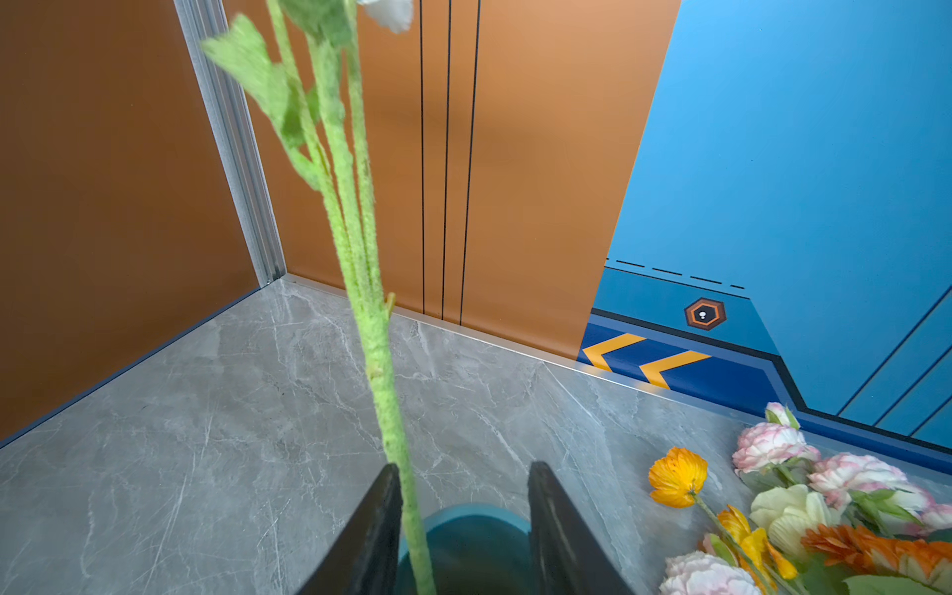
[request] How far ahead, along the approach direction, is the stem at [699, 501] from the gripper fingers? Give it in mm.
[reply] 130 mm from the fingertips.
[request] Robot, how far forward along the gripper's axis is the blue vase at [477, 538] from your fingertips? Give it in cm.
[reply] About 1.4 cm along the axis.
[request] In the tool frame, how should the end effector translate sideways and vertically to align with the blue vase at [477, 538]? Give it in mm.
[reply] It's 6 mm right and 54 mm down in the gripper's frame.
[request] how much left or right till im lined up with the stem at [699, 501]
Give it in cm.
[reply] Roughly 22.2 cm right for the stem at [699, 501].
